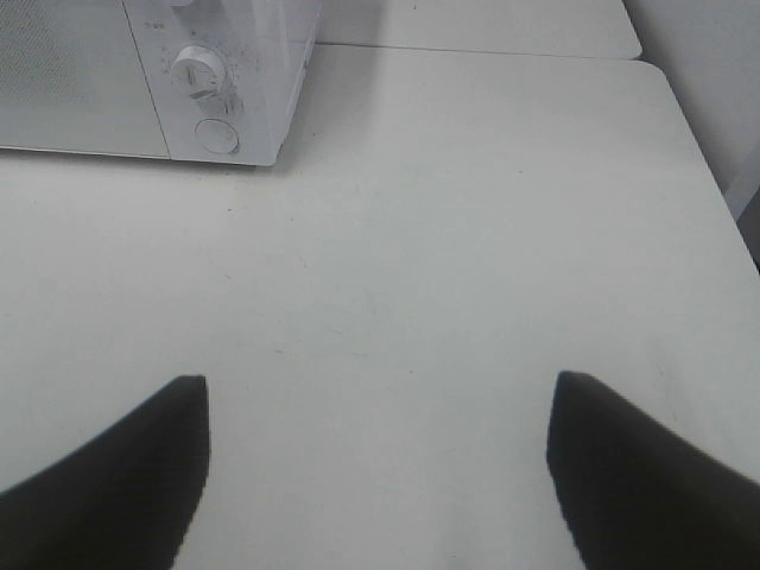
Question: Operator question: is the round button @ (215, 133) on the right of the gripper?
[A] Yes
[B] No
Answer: [B] No

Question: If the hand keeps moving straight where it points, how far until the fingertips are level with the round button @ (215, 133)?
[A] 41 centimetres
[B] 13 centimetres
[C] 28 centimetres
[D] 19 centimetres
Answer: [A] 41 centimetres

